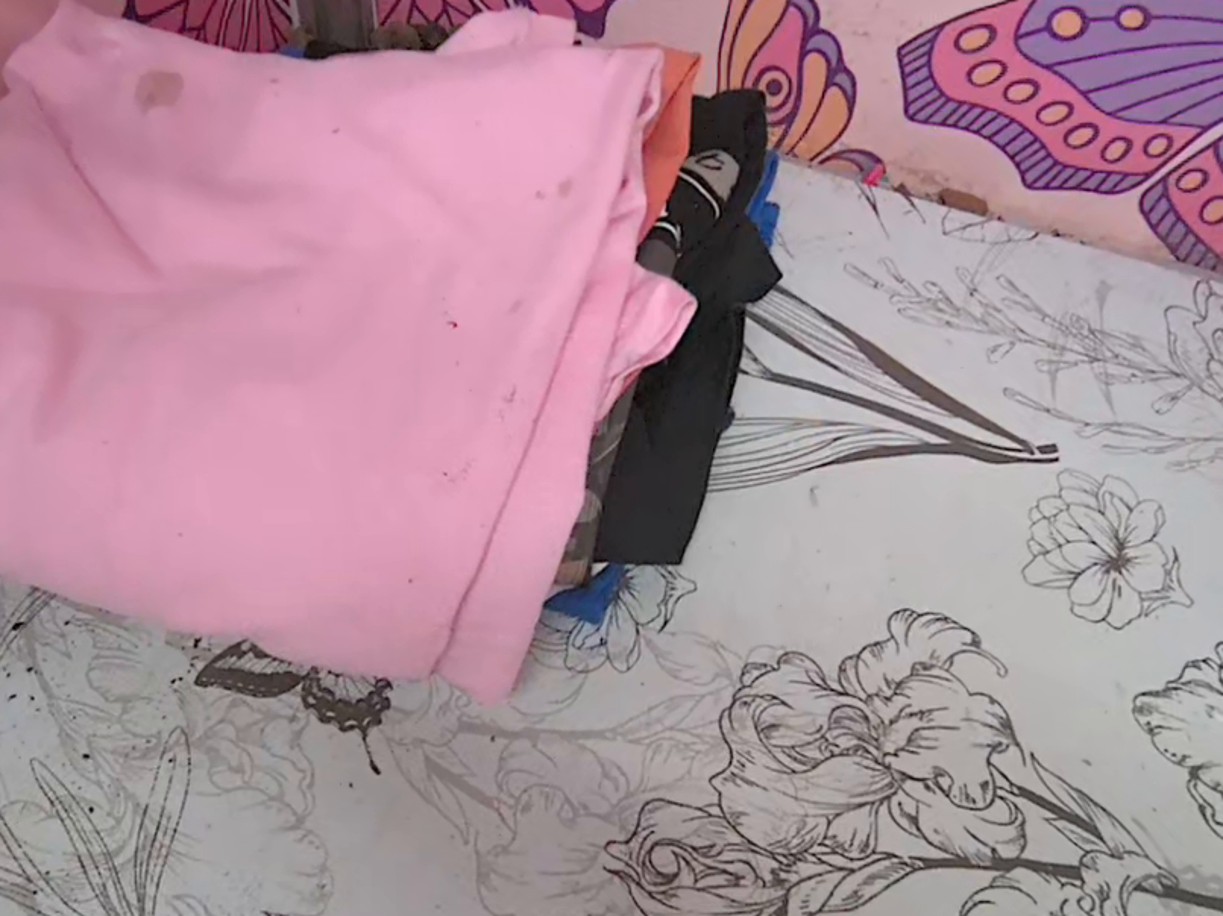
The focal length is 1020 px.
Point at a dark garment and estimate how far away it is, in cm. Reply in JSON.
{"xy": [677, 417], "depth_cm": 34.2}
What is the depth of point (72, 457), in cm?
27.3
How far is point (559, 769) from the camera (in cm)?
30.2
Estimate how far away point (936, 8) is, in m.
0.45
